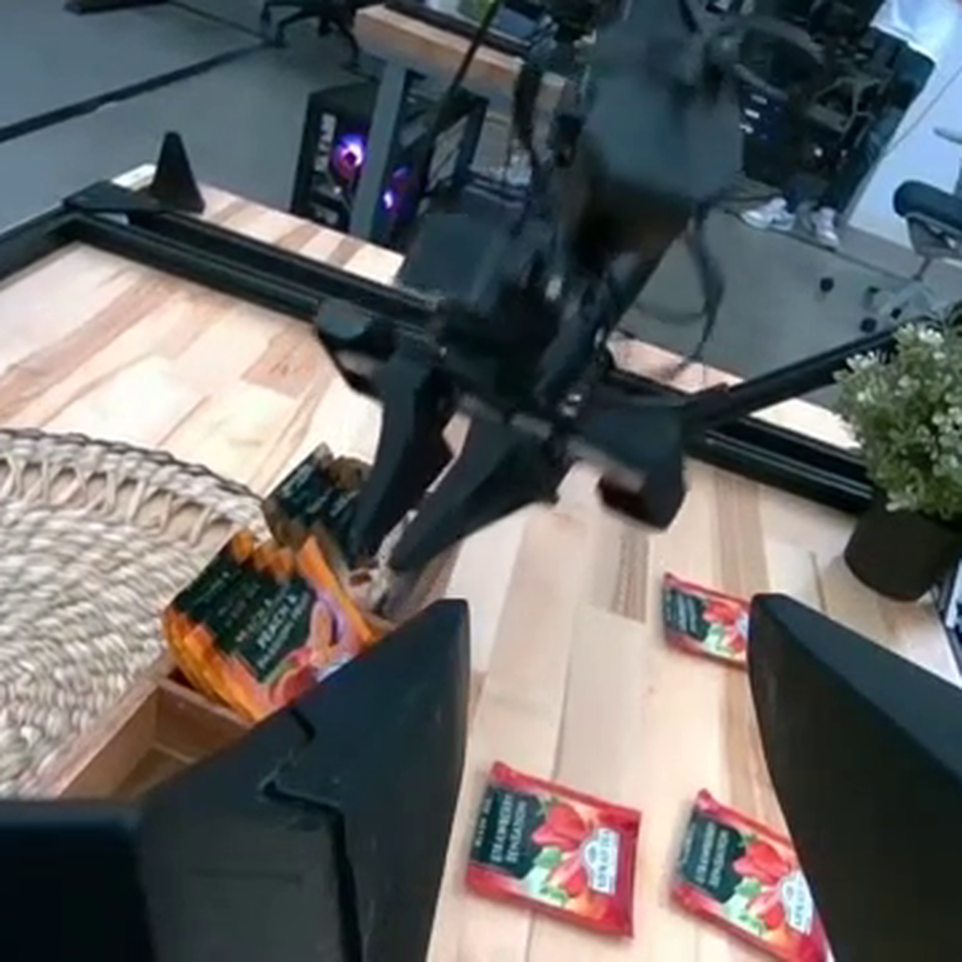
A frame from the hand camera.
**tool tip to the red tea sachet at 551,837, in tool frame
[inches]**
0.2 left, 8.9 down, 8.5 forward

